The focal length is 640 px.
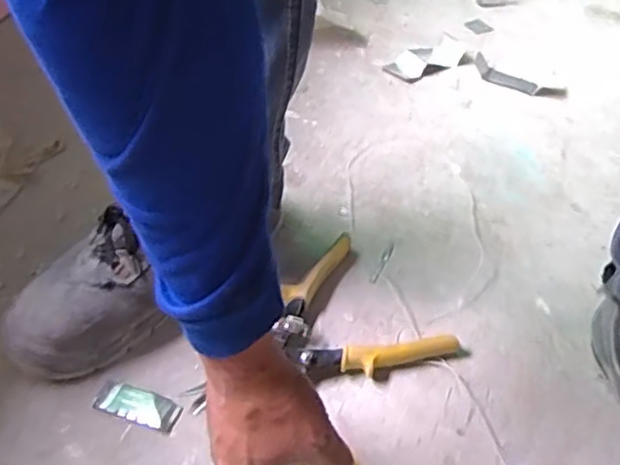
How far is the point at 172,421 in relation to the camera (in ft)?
1.702

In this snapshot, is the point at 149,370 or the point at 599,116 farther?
the point at 599,116

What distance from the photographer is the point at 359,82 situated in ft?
2.939

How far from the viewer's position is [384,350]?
551 millimetres

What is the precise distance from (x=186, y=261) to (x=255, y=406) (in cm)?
10.4

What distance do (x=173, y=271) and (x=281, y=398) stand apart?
0.102 meters

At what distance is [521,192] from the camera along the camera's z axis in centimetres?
71.9

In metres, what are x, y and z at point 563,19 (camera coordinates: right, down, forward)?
(0.400, -0.337, 1.017)

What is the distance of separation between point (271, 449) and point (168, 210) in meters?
0.168

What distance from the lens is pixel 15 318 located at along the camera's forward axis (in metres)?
0.518

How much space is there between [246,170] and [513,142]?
568 mm

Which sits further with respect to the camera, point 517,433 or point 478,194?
point 478,194

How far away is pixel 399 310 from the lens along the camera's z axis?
0.602 metres

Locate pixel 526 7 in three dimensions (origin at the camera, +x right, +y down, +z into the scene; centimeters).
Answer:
(34.7, -36.1, 103.4)

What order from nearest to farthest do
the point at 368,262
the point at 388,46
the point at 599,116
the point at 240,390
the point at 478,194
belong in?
the point at 240,390 → the point at 368,262 → the point at 478,194 → the point at 599,116 → the point at 388,46

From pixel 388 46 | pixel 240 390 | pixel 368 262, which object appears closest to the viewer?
pixel 240 390

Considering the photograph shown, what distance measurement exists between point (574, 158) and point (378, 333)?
352 mm

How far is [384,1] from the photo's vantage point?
1.044 meters

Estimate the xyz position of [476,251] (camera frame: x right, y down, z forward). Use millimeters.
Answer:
(169, 19, 655)

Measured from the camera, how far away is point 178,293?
343mm

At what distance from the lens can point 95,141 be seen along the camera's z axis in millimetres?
276

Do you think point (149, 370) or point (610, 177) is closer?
point (149, 370)

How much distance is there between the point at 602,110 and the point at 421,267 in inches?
15.18
